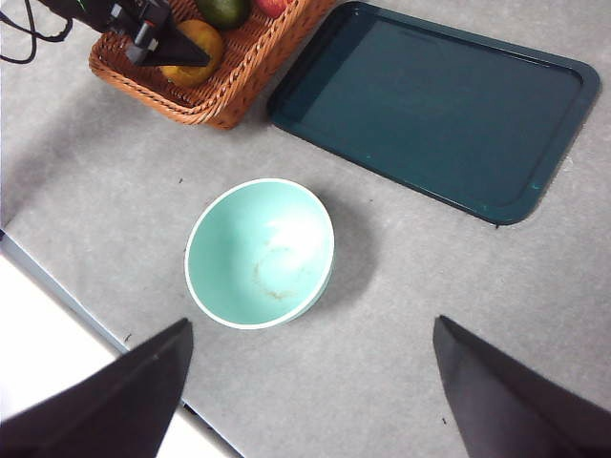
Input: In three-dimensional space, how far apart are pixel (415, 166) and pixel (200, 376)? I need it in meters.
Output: Around 0.254m.
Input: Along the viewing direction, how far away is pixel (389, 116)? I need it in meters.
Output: Around 0.401m.
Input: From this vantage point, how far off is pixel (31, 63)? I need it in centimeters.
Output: Around 58.1cm.
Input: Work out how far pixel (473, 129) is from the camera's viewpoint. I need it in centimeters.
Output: Around 37.3cm.
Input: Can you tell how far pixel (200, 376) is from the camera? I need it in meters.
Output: Around 0.358m.
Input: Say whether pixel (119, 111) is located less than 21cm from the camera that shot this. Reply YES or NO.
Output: NO.
